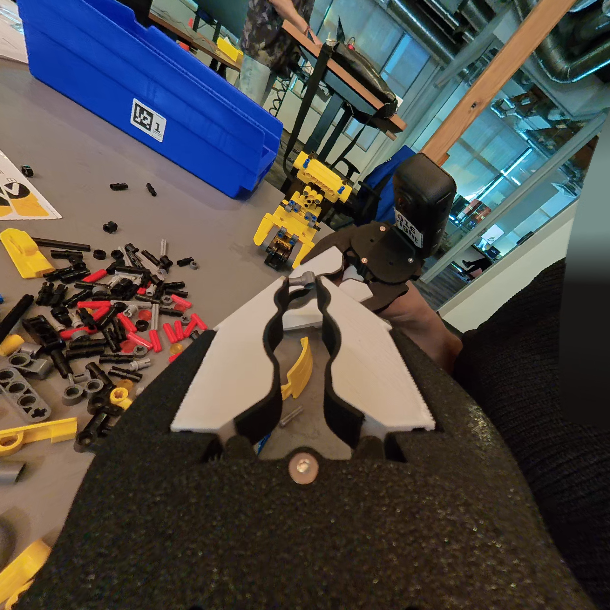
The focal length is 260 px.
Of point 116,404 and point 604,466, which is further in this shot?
point 604,466

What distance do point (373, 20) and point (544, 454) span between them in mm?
7141

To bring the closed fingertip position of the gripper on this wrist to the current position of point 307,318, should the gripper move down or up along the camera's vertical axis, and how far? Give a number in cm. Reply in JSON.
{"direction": "down", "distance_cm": 2.7}

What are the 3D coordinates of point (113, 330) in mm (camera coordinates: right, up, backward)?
(-118, -16, -158)

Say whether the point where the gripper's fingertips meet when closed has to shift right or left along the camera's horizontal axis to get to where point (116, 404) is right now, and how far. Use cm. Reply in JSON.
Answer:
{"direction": "left", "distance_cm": 9.7}

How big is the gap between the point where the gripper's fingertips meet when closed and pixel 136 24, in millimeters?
573

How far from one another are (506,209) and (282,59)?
3.00m

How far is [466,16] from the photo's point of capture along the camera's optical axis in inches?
136.56

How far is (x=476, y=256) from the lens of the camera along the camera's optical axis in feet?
14.55

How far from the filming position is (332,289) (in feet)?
0.39

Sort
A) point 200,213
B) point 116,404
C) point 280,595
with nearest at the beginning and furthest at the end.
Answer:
point 280,595 < point 116,404 < point 200,213

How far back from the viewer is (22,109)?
0.838 ft

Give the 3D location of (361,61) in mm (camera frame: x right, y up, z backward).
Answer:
(270, 1172, -1232)

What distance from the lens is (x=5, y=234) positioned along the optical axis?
15.7cm

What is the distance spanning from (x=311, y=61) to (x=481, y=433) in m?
1.78

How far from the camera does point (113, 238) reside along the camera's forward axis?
210 millimetres

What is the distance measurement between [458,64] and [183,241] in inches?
216.42

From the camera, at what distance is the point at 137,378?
0.14 meters

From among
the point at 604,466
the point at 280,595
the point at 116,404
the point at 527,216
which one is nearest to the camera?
the point at 280,595

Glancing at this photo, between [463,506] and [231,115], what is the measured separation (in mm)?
395

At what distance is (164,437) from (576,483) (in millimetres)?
238

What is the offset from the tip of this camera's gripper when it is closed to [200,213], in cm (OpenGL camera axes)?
(-12.6, 9.7, -15.6)

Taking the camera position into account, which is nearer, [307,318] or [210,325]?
[210,325]

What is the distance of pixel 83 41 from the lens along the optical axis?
280 mm

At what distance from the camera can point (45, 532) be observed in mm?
97

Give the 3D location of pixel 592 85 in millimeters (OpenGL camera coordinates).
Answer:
(3159, 2406, -2810)

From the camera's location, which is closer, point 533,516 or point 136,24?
point 533,516
